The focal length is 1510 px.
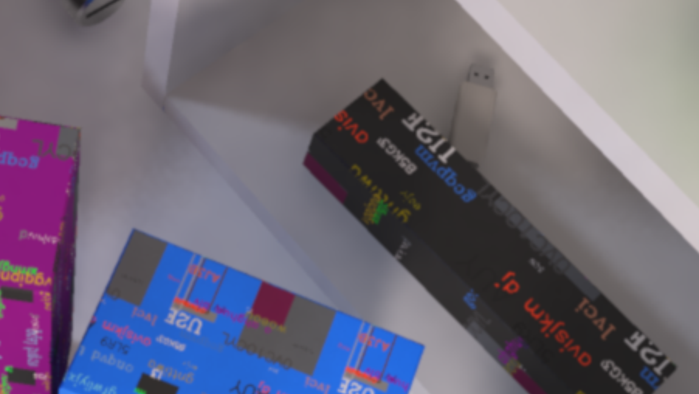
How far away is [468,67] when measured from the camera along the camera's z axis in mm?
752

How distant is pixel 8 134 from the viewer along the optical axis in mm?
477

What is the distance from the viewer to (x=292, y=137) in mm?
719

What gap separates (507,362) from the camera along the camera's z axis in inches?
26.87

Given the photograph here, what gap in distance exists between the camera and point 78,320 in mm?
680

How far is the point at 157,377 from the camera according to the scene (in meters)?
0.50

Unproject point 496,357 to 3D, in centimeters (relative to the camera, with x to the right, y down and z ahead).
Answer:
(6.7, 7.3, 68.8)

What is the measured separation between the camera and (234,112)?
0.72 metres

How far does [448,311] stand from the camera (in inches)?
27.35

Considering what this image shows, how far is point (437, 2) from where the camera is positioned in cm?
76.5

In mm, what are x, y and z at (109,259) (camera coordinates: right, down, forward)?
(-111, 29, 695)
